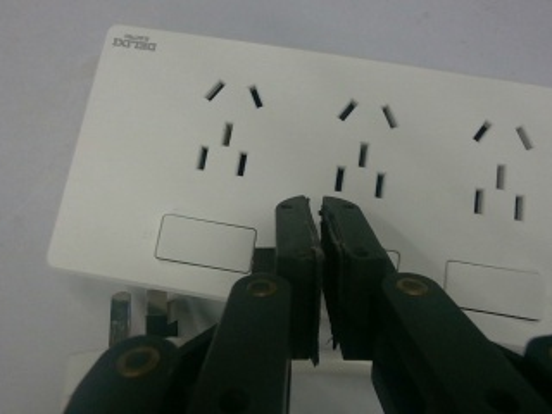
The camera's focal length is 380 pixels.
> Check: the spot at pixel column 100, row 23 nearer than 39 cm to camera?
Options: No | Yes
Yes
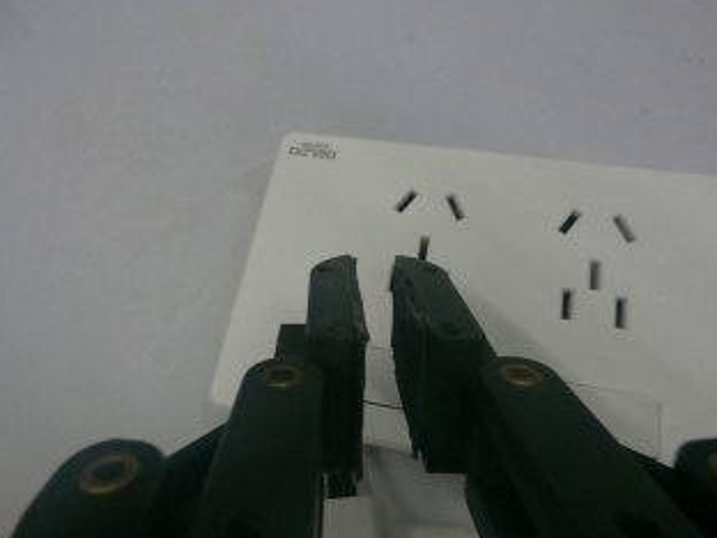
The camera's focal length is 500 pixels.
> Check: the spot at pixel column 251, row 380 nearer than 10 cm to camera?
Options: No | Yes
Yes
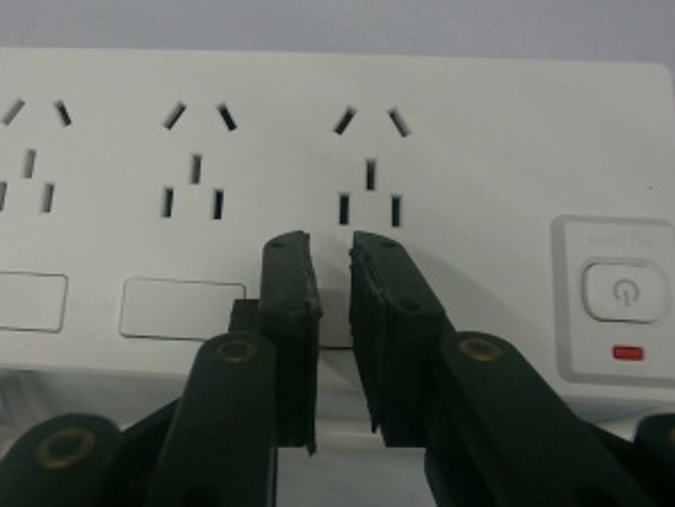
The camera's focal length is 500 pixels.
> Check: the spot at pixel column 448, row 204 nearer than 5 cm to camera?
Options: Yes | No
No
